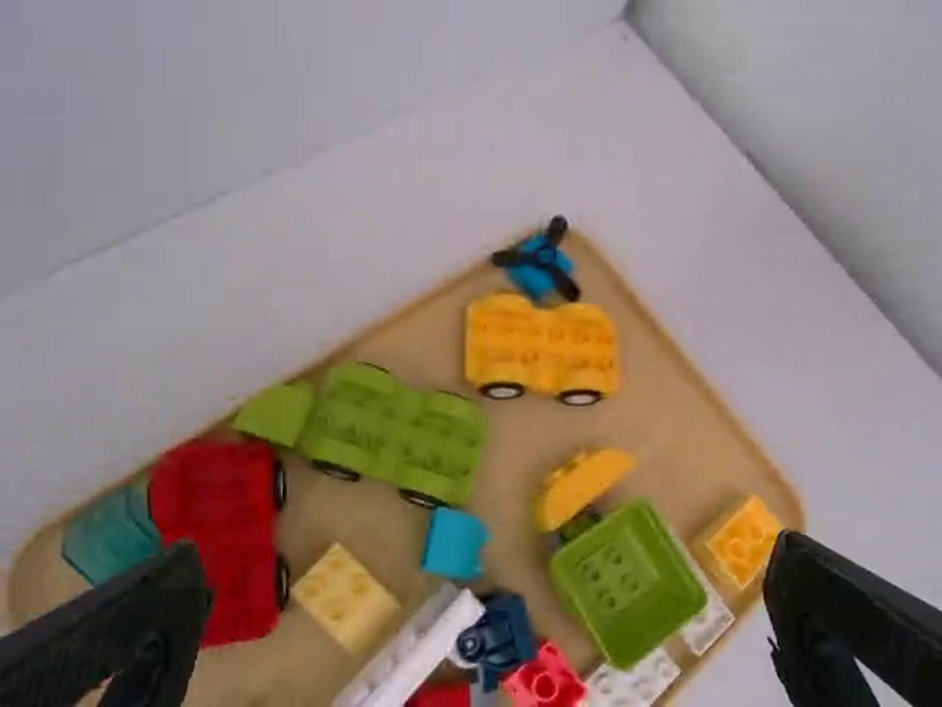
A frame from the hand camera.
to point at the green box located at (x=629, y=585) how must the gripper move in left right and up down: 7.9 cm to the right, then 17.5 cm down
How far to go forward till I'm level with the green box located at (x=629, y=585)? 15.6 cm
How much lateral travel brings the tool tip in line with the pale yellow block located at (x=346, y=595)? 6.9 cm to the left
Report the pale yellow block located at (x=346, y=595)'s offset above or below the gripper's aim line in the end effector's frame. 15.8 cm down
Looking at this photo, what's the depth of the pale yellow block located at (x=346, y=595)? 28.4 cm
